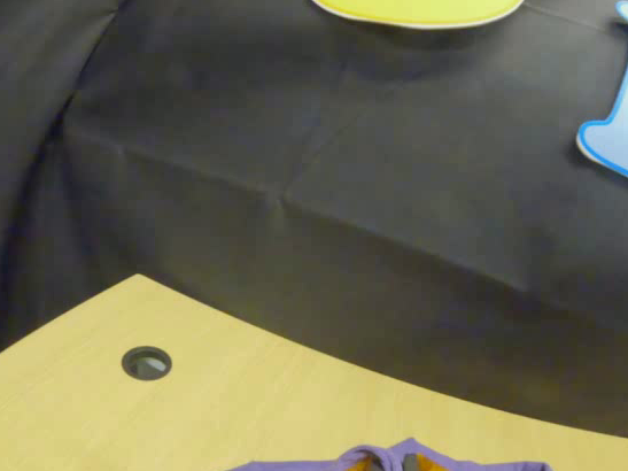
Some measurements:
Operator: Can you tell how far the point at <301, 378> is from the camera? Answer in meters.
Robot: 0.408 meters
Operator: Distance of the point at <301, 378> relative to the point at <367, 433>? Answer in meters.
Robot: 0.112 meters
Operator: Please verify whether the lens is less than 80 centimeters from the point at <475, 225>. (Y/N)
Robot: Y
